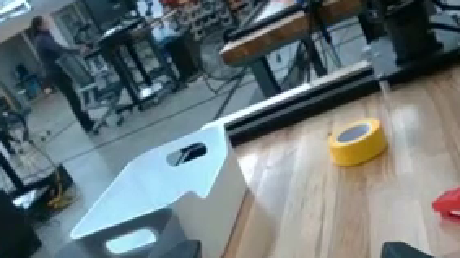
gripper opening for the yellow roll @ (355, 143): 57 millimetres
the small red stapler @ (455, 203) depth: 402 millimetres
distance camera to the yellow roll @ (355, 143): 562 millimetres
